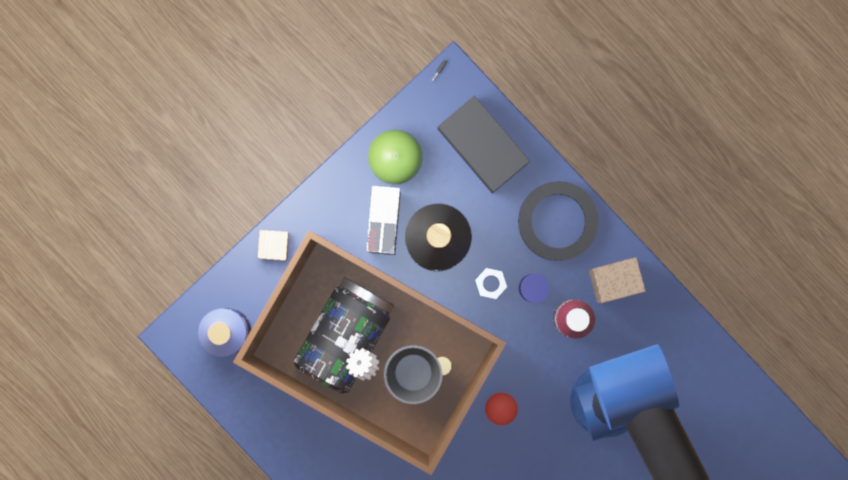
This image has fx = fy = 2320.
the bottle at (438, 237) z distance from camera: 2.97 m
range to the nut at (498, 290): 3.26 m
the cube at (273, 245) camera distance: 3.24 m
camera range to the spot at pixel (684, 447): 2.64 m
farther from lens, the spot at pixel (632, 417) or the spot at pixel (476, 162): the spot at pixel (476, 162)
range to the box at (616, 280): 3.18 m
the spot at pixel (432, 353) observed depth: 3.20 m
